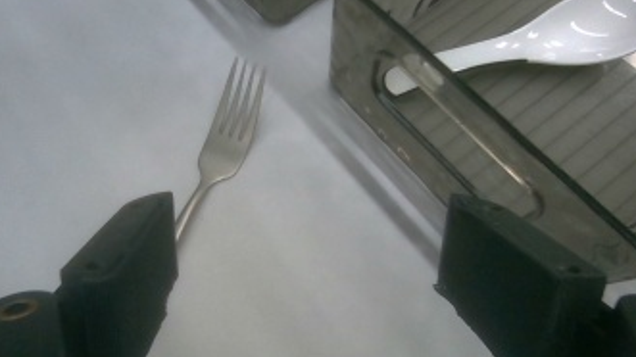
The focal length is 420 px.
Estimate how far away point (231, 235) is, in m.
0.206
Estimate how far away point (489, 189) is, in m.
0.163
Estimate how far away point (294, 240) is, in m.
0.202
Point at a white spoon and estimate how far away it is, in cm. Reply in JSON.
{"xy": [598, 25], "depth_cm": 20.6}
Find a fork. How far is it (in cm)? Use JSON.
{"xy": [223, 152], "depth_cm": 22.1}
